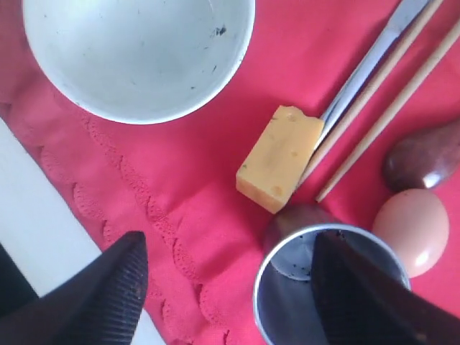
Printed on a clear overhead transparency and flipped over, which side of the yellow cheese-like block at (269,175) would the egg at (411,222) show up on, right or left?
Left
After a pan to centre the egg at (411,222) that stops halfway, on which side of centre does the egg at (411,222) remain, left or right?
Right
